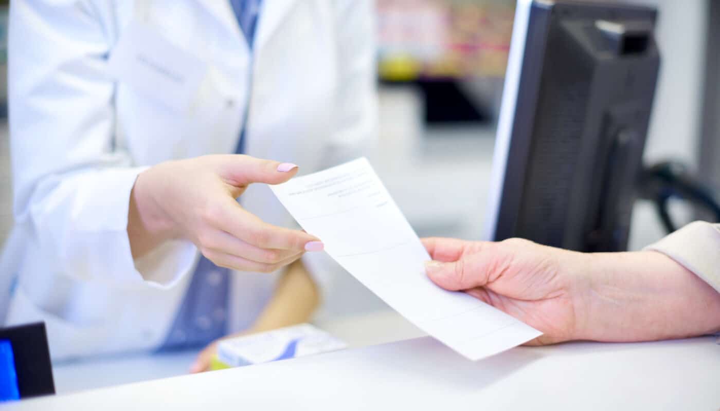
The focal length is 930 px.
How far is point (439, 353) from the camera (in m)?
0.635
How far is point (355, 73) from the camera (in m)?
1.048
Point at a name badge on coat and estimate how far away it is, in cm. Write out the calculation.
Location: (156, 67)
Edge pixels: (117, 41), (196, 93)
Span in the image = √((196 - 117)² + (93 - 41)²) = 95 px
True span ≈ 8.5 cm
Distance from the camera = focal length · true span / span in the image = 930 · 8.5 / 95 = 83.2 cm
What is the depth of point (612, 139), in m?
0.851
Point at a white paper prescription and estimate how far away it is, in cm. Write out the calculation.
Location: (394, 258)
Edge pixels: (297, 178), (502, 351)
Span in the image = √((502 - 297)² + (351 - 178)²) = 268 px
True span ≈ 18.4 cm
Distance from the camera = focal length · true span / span in the image = 930 · 18.4 / 268 = 63.9 cm
